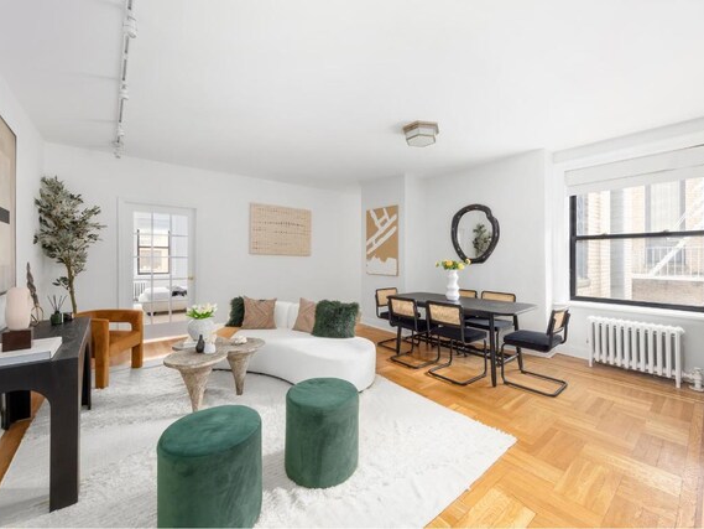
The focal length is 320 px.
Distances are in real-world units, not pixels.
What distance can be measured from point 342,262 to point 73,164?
14.8 ft

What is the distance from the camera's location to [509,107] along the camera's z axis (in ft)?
9.54

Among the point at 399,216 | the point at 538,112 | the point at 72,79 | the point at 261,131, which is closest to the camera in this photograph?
the point at 72,79

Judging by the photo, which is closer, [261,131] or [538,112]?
[538,112]

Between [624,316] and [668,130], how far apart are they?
6.65 feet

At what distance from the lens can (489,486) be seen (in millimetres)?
1765

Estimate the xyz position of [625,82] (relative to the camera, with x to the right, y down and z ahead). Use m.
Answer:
(2.15, -1.43, 2.46)

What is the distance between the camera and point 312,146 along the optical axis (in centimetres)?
400

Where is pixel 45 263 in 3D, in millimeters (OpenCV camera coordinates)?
(-3782, -16, 3968)

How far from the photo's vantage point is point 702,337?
3102mm

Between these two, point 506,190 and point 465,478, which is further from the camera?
point 506,190

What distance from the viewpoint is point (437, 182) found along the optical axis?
5373 millimetres

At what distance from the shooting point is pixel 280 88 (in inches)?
103

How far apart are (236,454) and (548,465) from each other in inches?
72.6

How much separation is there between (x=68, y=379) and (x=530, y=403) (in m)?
3.27

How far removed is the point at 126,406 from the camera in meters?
2.63

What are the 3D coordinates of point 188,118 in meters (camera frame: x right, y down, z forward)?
(-1.64, -1.47, 3.22)

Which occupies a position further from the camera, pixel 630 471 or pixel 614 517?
pixel 630 471

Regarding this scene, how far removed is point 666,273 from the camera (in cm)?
346

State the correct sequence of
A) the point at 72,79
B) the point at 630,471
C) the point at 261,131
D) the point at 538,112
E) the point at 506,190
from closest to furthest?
1. the point at 630,471
2. the point at 72,79
3. the point at 538,112
4. the point at 261,131
5. the point at 506,190

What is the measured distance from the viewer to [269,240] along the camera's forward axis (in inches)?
225

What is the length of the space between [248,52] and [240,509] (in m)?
2.64

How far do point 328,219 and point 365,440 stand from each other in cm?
490
